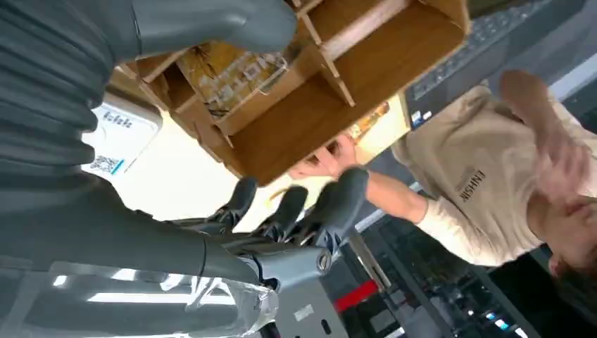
Looking through the camera, pixel x=226, y=98 is about 7.0 inches away.
The photo places the card seen at x=228, y=70 at a depth of 7.0 inches.
Comparing pixel x=476, y=235 and pixel x=210, y=90, the smaller distance from the camera belongs to pixel x=210, y=90.
The estimated depth of pixel x=222, y=70 from the camera is 7.0 inches.
The depth of pixel x=227, y=103 is 7.0 inches.
The distance separating pixel x=476, y=235 and the card seen at x=228, y=70 is roughly 27.0 inches.
